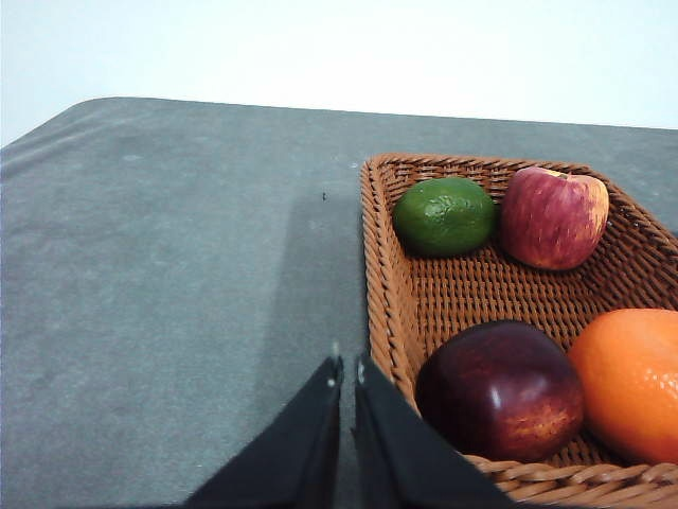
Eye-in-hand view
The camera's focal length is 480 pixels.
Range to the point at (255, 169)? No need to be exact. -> 20in, roughly.
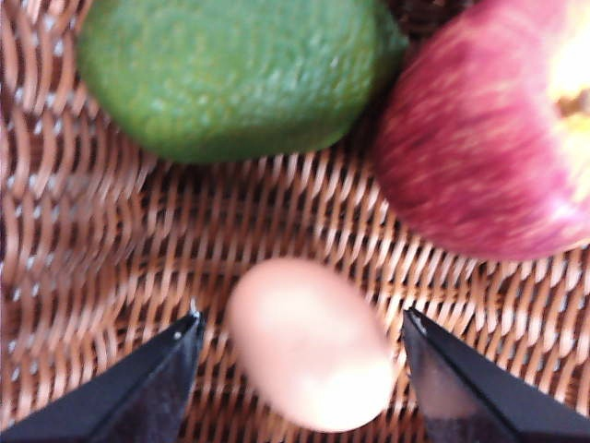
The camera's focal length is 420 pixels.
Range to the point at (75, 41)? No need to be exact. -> 4in, roughly.
